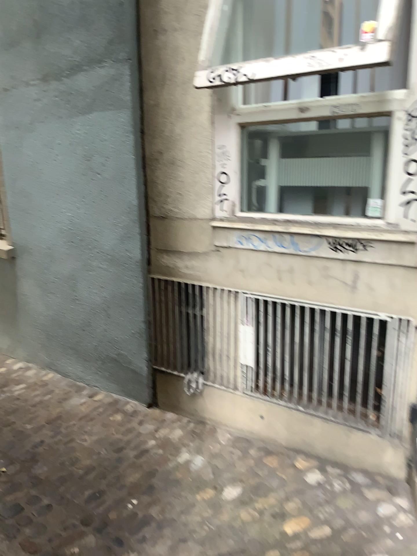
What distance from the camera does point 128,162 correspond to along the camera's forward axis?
271 cm

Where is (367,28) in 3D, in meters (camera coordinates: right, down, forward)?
(0.78, -1.19, 2.26)

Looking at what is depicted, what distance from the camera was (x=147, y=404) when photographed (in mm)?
3092

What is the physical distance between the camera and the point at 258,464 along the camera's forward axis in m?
2.40

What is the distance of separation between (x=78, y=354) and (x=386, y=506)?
2.36 metres

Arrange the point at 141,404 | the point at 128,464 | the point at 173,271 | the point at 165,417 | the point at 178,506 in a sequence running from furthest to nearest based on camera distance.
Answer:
the point at 141,404 → the point at 165,417 → the point at 173,271 → the point at 128,464 → the point at 178,506

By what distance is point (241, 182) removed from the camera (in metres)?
2.38

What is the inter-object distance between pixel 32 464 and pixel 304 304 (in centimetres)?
174

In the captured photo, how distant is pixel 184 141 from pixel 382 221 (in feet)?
3.75

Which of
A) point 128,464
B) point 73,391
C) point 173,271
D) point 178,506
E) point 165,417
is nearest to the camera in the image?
point 178,506

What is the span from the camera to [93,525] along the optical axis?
2.08 m

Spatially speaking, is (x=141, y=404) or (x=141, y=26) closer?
(x=141, y=26)

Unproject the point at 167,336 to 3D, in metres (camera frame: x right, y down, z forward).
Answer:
(-0.25, 0.41, 2.89)

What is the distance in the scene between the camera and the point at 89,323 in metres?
3.36

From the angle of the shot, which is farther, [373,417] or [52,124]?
[52,124]

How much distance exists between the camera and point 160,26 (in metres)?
2.47

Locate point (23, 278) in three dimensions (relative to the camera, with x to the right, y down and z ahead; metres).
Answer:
(-1.56, 0.05, 3.93)

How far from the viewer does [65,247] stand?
11.1ft

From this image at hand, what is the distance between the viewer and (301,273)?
7.43 ft

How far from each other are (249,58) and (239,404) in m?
1.91

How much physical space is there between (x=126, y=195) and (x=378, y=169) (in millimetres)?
1442

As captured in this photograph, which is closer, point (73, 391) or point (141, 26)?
point (141, 26)

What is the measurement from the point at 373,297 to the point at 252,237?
67 centimetres
